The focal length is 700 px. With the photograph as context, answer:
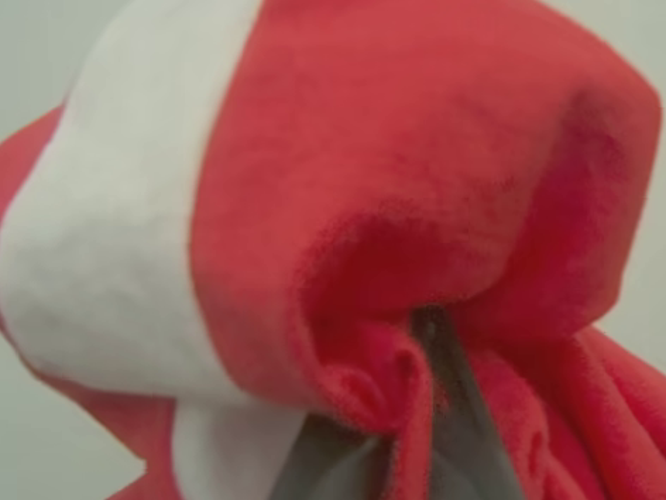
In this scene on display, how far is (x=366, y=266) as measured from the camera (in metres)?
0.078

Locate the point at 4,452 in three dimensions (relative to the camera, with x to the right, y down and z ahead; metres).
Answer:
(-0.330, 0.206, 0.726)

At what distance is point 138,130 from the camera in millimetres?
96

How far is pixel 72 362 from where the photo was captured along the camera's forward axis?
10.4 cm

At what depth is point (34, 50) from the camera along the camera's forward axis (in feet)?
2.057

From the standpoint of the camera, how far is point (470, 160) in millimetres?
78

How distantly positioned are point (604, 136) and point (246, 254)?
0.045 m

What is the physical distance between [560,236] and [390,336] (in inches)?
1.04

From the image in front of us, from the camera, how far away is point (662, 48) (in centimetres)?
53.3

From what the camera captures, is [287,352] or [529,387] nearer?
[287,352]

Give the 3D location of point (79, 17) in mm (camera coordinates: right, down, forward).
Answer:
(-206, -190, 614)

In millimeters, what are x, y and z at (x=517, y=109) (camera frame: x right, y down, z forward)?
(21, -16, 79)

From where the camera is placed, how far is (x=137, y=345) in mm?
94

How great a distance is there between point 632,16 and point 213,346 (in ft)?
1.810

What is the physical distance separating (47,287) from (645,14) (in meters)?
0.551

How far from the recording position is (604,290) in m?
0.090

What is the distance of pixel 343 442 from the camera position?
78mm

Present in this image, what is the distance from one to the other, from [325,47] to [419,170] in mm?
22

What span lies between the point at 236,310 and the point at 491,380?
3.5cm
